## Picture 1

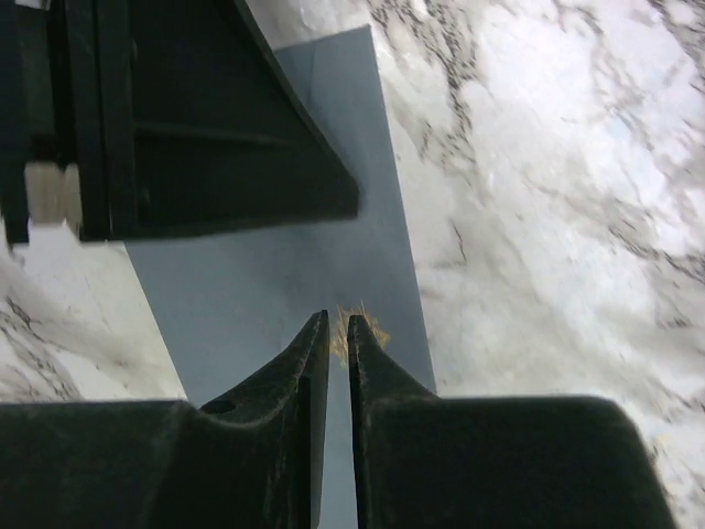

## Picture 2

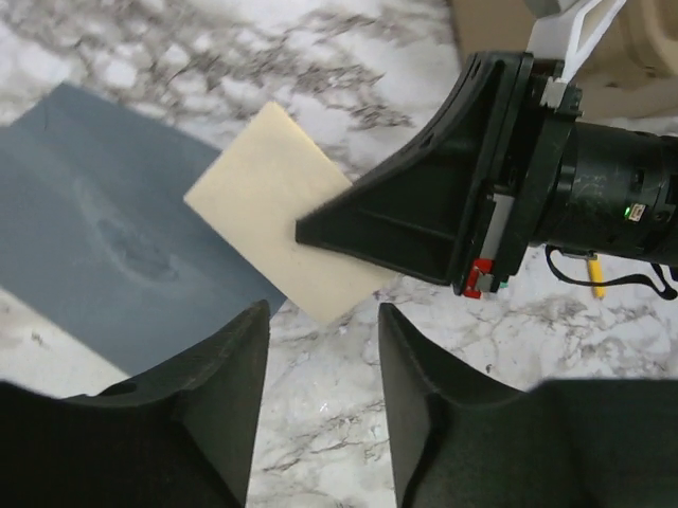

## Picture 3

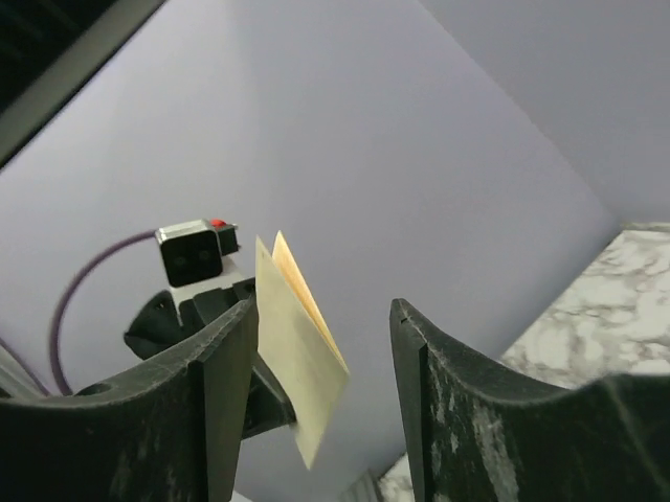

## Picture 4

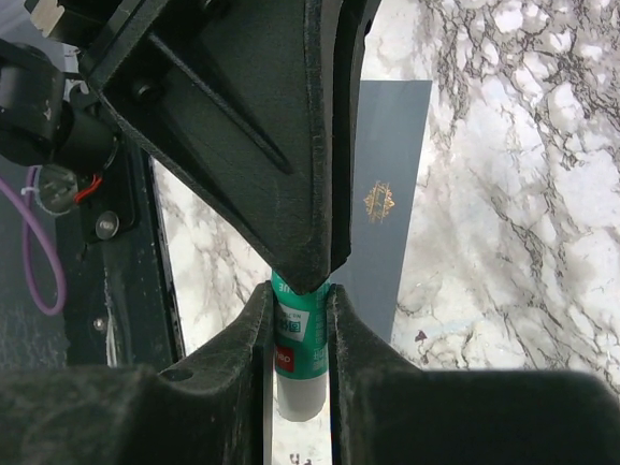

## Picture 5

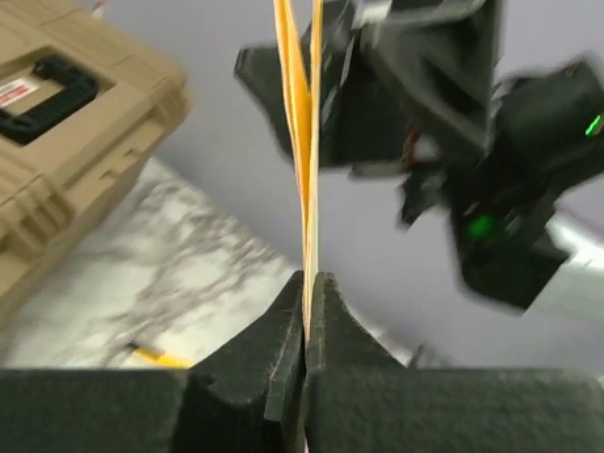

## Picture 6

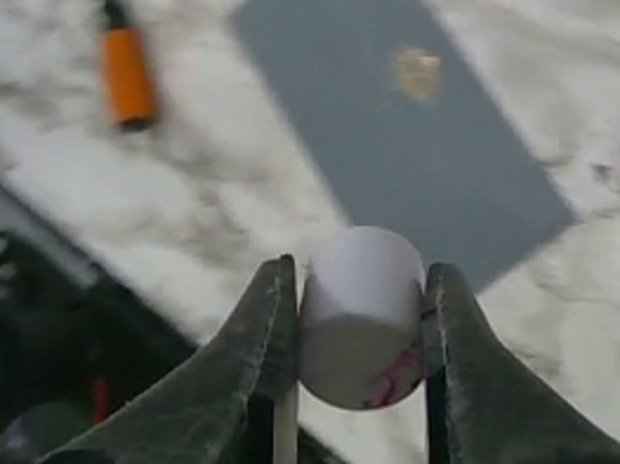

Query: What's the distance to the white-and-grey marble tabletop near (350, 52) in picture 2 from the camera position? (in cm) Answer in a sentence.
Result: I'd say 38.5 cm.
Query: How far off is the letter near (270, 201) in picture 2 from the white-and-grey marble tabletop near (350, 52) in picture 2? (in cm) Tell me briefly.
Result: Looks like 24.3 cm.
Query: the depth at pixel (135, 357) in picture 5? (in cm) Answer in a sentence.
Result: It's 59.7 cm away.
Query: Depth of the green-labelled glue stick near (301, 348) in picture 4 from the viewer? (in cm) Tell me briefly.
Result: 13.5 cm.
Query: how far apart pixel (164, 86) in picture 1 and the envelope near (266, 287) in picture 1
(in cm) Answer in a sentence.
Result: My estimate is 9.0 cm.
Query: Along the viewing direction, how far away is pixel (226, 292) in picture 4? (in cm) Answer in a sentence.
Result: The depth is 38.6 cm.
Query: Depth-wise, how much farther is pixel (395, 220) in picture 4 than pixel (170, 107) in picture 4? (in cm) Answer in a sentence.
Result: My estimate is 22.1 cm.
